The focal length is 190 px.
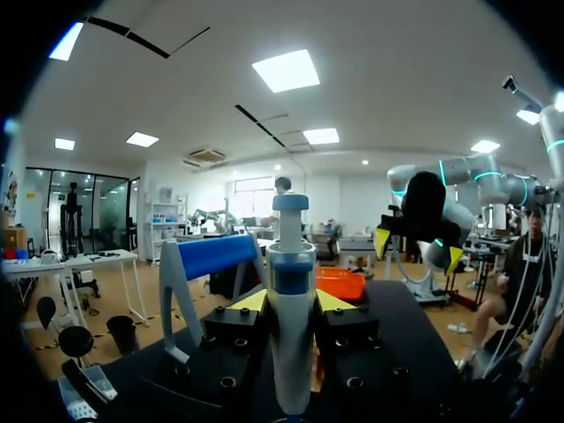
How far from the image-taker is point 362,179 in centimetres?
515.5

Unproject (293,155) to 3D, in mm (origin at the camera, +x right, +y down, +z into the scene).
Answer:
(270, -1297, 4235)

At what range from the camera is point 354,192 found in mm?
5207

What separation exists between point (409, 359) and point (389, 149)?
13.701 ft

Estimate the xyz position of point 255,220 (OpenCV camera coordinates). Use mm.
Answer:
(-859, 289, 6156)

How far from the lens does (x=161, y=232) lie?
396.3 cm

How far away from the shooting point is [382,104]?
6.672 ft

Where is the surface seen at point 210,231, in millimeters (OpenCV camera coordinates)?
(-1447, 401, 3613)

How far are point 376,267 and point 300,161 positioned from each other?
3120 mm

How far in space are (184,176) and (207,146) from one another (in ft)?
6.119

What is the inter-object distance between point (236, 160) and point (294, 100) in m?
2.882

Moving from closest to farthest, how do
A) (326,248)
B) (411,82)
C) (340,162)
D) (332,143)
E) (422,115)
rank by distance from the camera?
1. (411,82)
2. (422,115)
3. (326,248)
4. (332,143)
5. (340,162)

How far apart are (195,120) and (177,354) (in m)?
3.116

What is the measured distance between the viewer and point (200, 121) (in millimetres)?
2592

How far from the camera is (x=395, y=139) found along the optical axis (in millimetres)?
3045

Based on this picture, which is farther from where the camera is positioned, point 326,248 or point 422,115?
point 326,248

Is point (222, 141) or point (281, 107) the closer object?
point (281, 107)

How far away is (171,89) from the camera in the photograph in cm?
167.1

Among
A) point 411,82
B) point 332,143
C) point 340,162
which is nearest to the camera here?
point 411,82

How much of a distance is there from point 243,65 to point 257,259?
198.0cm

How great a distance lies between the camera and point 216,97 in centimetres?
203.8

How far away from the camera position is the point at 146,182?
3841 millimetres

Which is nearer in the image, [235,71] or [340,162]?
[235,71]
